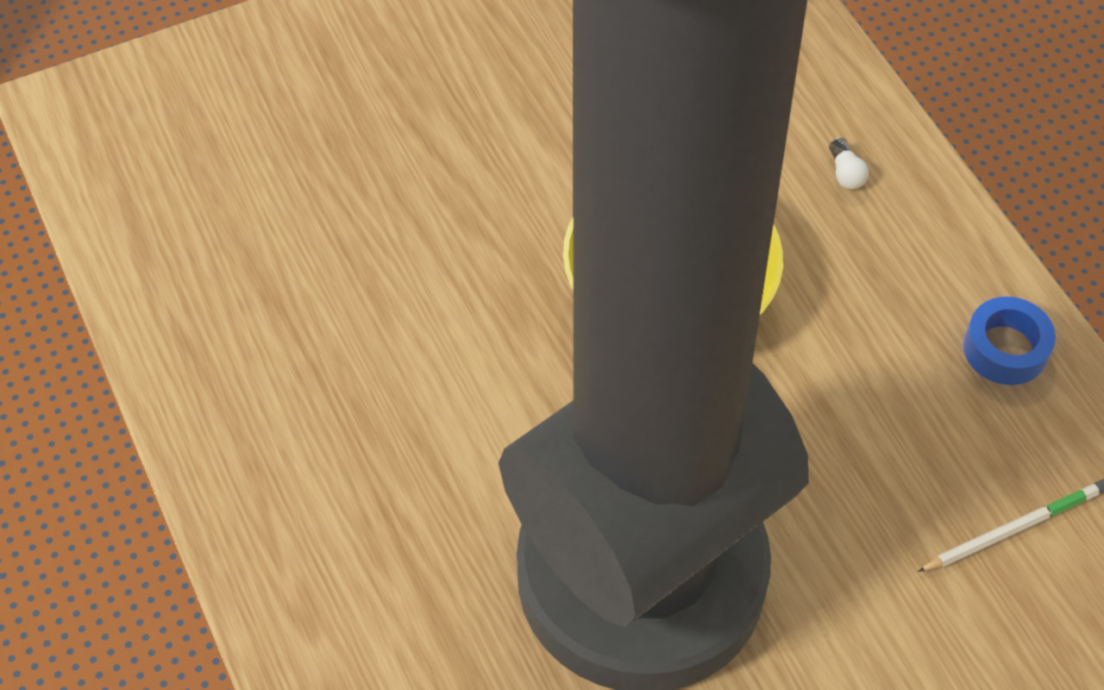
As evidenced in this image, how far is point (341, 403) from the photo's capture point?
3.387 ft

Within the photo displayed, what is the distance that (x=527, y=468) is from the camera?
840 millimetres

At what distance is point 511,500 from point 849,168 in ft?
1.148

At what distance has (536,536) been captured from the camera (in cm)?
88.9

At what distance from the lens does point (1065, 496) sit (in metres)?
1.003

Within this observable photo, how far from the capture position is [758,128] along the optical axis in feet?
2.006

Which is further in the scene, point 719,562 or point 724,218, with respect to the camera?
point 719,562

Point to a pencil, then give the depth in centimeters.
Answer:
(1015, 526), 98.5 centimeters

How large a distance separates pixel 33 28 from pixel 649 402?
157.8cm

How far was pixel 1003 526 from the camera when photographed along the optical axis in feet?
3.231

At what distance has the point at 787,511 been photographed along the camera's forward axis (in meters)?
0.997

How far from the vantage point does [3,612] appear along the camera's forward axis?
1.718m

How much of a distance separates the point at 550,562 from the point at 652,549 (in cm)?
9.2

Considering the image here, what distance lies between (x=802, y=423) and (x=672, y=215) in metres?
0.414

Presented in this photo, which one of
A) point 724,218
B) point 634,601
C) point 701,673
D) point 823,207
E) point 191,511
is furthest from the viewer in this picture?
point 823,207

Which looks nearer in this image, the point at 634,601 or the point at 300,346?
the point at 634,601

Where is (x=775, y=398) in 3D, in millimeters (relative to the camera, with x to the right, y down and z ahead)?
(106, 26, 842)

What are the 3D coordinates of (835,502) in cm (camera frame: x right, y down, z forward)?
(15.9, 8.8, 100.0)
